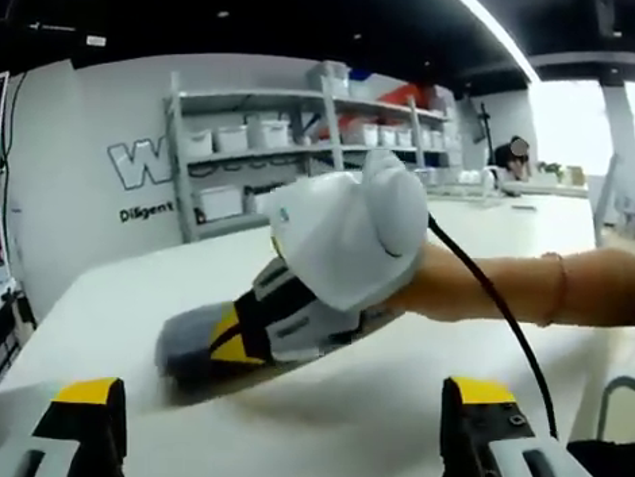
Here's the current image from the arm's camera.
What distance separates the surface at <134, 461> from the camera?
4.9 inches

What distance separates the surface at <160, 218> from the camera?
95.6 inches

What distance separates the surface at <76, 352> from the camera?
10.4 inches

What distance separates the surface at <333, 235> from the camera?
4.8 inches

